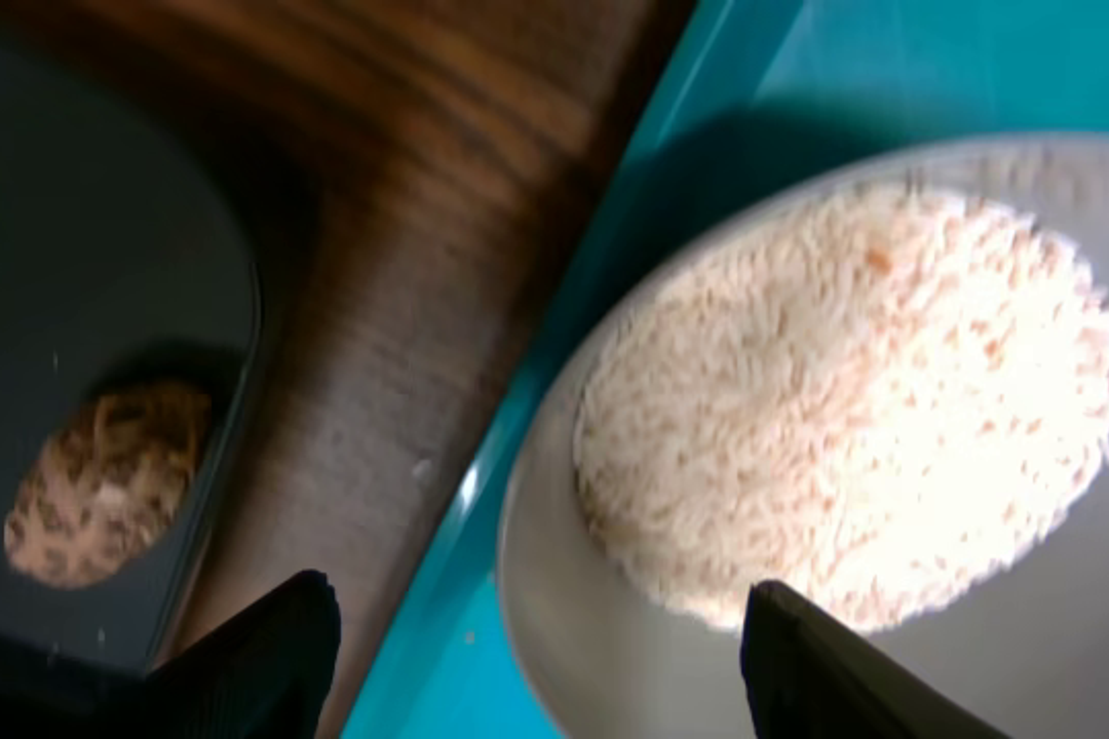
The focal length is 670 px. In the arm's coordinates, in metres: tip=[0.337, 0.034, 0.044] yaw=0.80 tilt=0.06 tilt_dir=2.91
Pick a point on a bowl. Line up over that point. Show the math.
Bowl: pixel (1040, 655)
Going straight down, the gripper lands at: (540, 524)
Error right in the image ≈ 0.092 m
Error up in the image ≈ -0.026 m
Image right, in the arm's axes = (cos(yaw), sin(yaw)) = (cos(0.80), sin(0.80)) = (0.697, 0.717)
Image up, in the arm's axes = (-sin(yaw), cos(yaw)) = (-0.717, 0.697)
Move = error right × image right + error up × image up = 0.092 × (0.697, 0.717) + (-0.026) × (-0.717, 0.697) = (0.083, 0.048) m
Goal = tip + move = (0.337, 0.034) + (0.083, 0.048) = (0.420, 0.082) m
Length of the move = √(0.083² + 0.048²) = 0.096 m
Already lined up (within 0.02 m)? 0.096 ≥ 0.02, so no
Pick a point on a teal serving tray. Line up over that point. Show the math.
Teal serving tray: pixel (812, 83)
Going straight down, the gripper lands at: (540, 524)
Error right in the image ≈ 0.043 m
Error up in the image ≈ 0.070 m
Image right, in the arm's axes = (cos(yaw), sin(yaw)) = (cos(0.80), sin(0.80)) = (0.697, 0.717)
Image up, in the arm's axes = (-sin(yaw), cos(yaw)) = (-0.717, 0.697)
Move = error right × image right + error up × image up = 0.043 × (0.697, 0.717) + 0.070 × (-0.717, 0.697) = (-0.020, 0.080) m
Goal = tip + move = (0.337, 0.034) + (-0.020, 0.080) = (0.317, 0.114) m
Length of the move = √((-0.020)² + 0.080²) = 0.082 m
Already lined up (within 0.02 m)? 0.082 ≥ 0.02, so no
